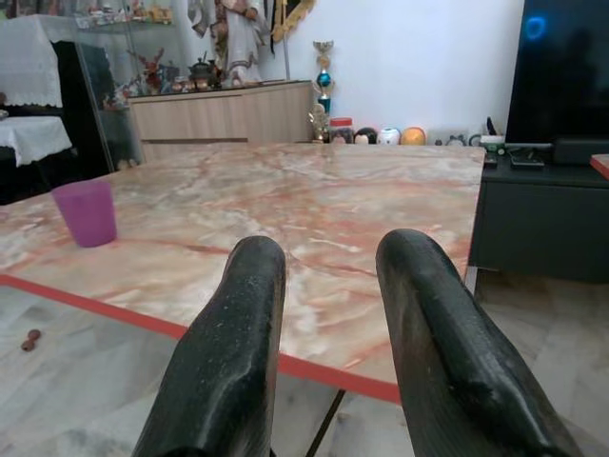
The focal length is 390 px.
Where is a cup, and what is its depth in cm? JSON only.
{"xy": [86, 204], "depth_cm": 51.2}
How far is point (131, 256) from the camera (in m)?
0.503
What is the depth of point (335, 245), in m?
0.488
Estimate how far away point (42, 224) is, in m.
0.649
